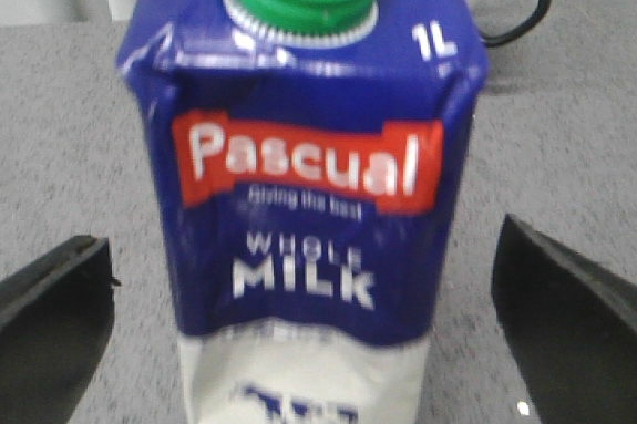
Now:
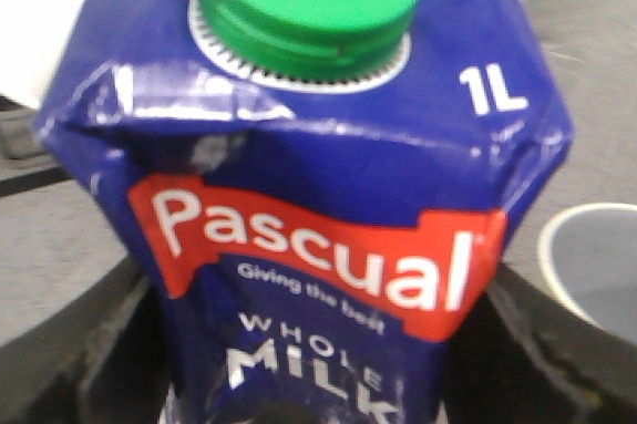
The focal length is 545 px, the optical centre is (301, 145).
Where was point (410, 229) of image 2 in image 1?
moved
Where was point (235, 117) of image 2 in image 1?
moved
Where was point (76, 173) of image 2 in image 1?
moved
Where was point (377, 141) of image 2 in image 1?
moved
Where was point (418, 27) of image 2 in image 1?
moved
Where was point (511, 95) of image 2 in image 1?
moved
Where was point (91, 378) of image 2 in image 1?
on the gripper
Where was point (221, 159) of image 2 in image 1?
moved
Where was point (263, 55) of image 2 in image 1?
moved
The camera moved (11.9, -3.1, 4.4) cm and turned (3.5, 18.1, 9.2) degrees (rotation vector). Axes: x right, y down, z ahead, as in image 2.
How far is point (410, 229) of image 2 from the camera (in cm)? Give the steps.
Same point in image 1: it moved, so can't triangulate
Depth ≈ 6.7 cm
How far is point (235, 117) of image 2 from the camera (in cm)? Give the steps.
Same point in image 1: it moved, so can't triangulate
Depth ≈ 6.2 cm
